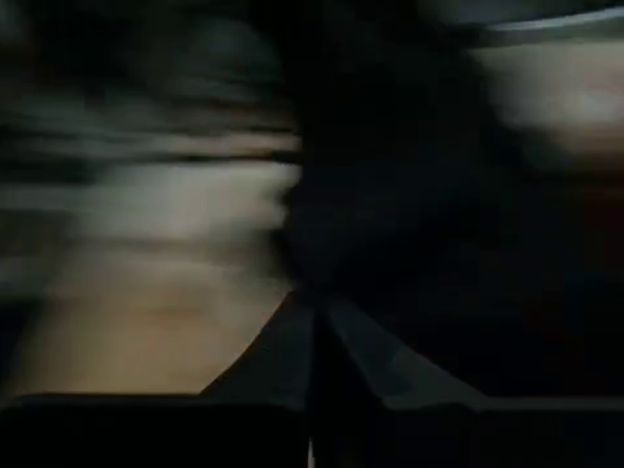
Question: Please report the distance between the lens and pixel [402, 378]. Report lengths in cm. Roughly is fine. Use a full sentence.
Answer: Pixel [402, 378] lies at roughly 6 cm from the camera.

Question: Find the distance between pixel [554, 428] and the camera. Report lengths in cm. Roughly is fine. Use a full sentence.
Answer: The range from the camera to pixel [554, 428] is 4 cm.

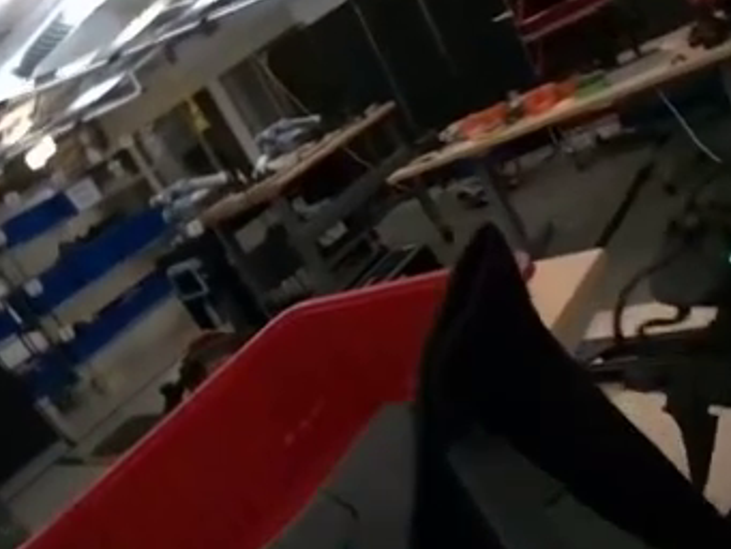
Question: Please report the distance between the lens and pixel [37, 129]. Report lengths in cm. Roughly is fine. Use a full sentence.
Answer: Pixel [37, 129] lies at roughly 545 cm from the camera.

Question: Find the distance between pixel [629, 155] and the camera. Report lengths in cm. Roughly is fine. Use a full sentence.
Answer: The range from the camera to pixel [629, 155] is 432 cm.

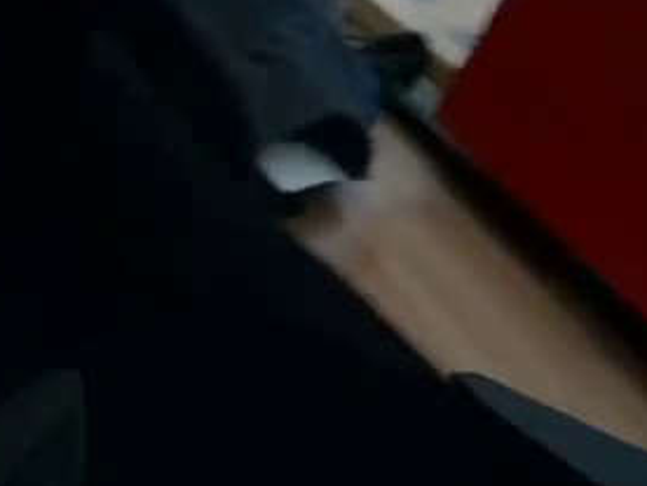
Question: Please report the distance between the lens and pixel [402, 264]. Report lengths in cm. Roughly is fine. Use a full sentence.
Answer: Pixel [402, 264] lies at roughly 47 cm from the camera.

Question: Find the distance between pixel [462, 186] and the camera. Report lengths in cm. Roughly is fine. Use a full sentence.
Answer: The range from the camera to pixel [462, 186] is 61 cm.

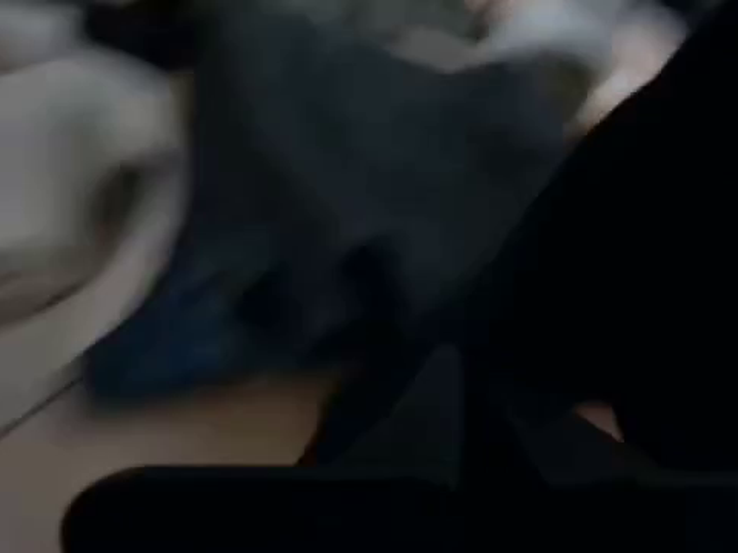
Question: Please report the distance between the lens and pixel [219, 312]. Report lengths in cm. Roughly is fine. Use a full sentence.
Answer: Pixel [219, 312] lies at roughly 24 cm from the camera.

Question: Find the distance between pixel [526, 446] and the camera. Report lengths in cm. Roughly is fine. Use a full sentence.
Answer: The range from the camera to pixel [526, 446] is 6 cm.

